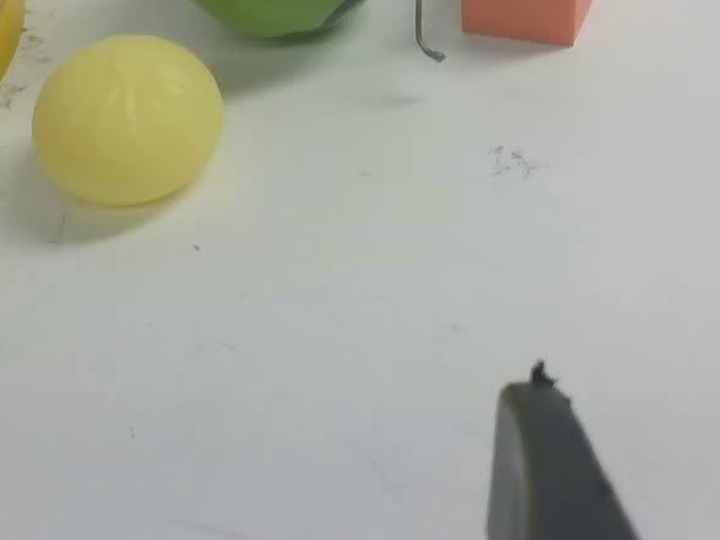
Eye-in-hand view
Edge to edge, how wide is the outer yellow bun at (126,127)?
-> 2 in
